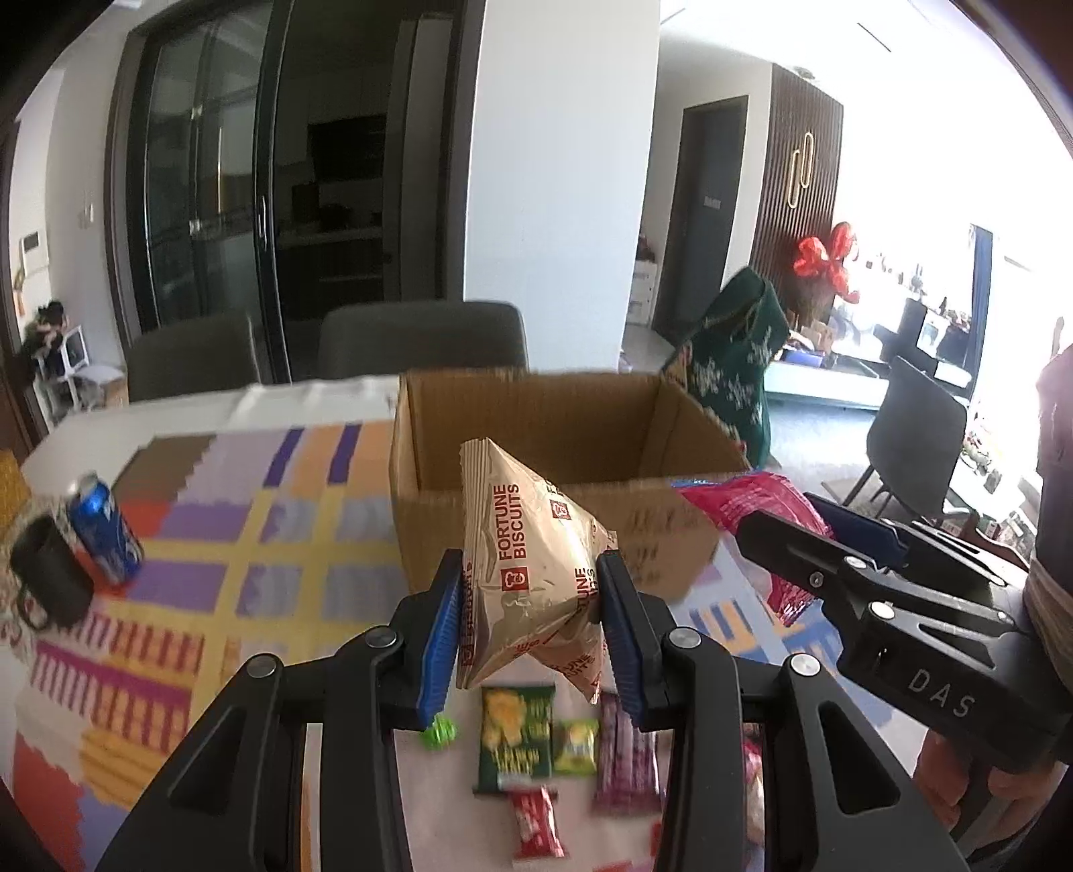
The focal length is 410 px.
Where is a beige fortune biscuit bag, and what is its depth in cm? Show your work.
Location: (530, 549)
Endpoints: (464, 568), (594, 570)
Size in pixels = sqrt((594 - 464)**2 + (570 - 568)**2) = 130 px
Actual size ~ 3.4 cm
Depth = focal length * actual size / size in pixels = 410 * 3.4 / 130 = 10.7 cm
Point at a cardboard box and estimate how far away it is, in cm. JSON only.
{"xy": [609, 437], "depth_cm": 38.9}
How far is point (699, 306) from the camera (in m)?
2.965
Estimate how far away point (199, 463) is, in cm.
43.3
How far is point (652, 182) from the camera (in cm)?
309.0
